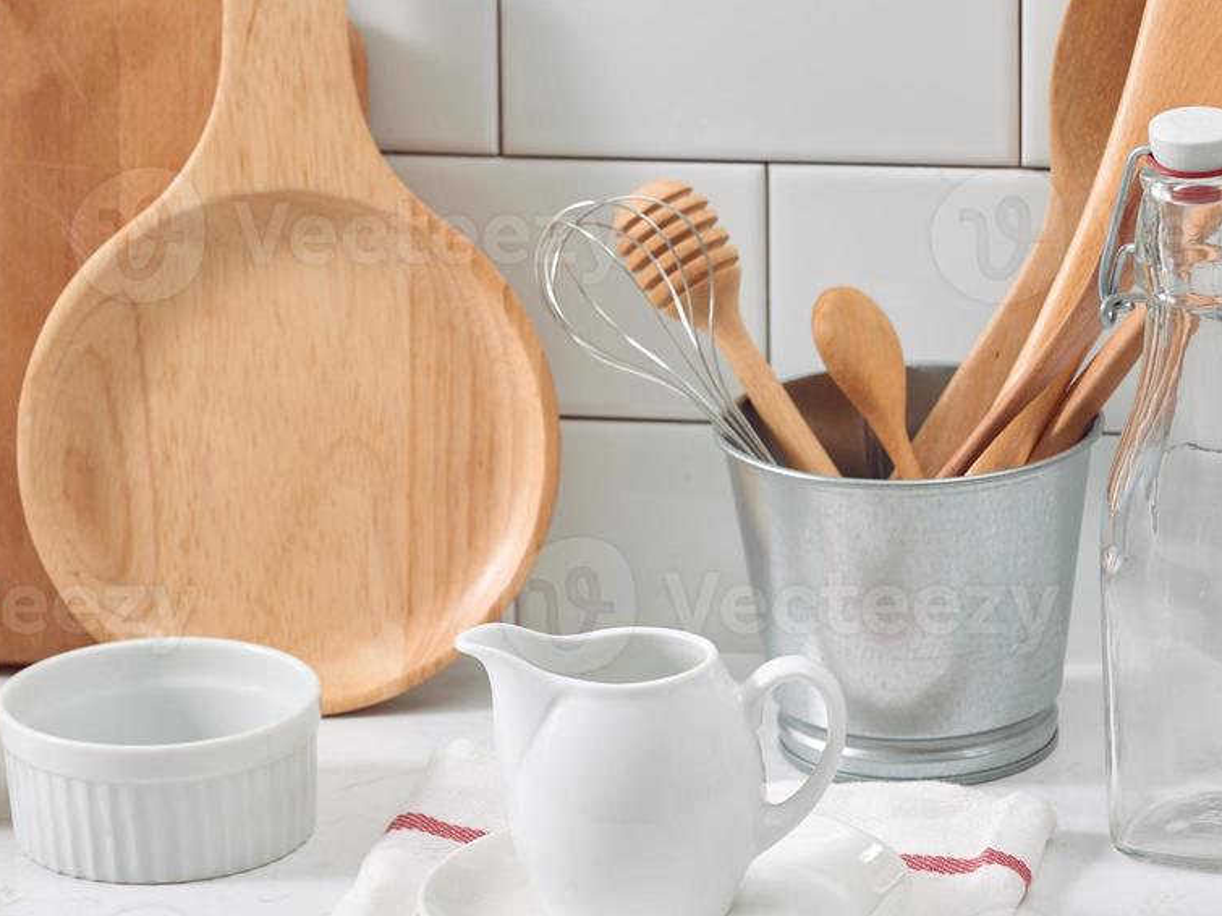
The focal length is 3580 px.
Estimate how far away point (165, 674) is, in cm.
102.3
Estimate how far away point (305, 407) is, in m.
1.093
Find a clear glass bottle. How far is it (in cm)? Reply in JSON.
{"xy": [1208, 523], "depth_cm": 98.0}
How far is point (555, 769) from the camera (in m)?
0.905
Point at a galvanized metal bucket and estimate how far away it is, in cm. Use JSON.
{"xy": [915, 596], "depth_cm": 99.5}
